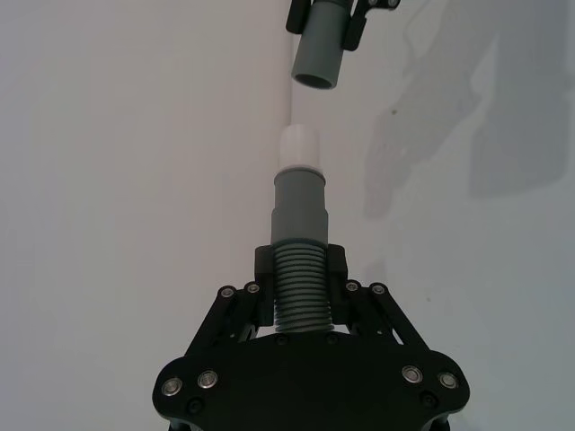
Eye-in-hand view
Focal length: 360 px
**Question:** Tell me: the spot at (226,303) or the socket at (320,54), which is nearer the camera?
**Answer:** the spot at (226,303)

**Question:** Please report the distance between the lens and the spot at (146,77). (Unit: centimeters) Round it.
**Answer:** about 44 cm

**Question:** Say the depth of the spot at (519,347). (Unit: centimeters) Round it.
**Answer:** about 20 cm

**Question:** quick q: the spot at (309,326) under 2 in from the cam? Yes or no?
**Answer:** no

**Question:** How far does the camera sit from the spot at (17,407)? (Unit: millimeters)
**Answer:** about 365 mm

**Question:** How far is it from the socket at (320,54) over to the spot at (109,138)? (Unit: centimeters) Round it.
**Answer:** about 33 cm

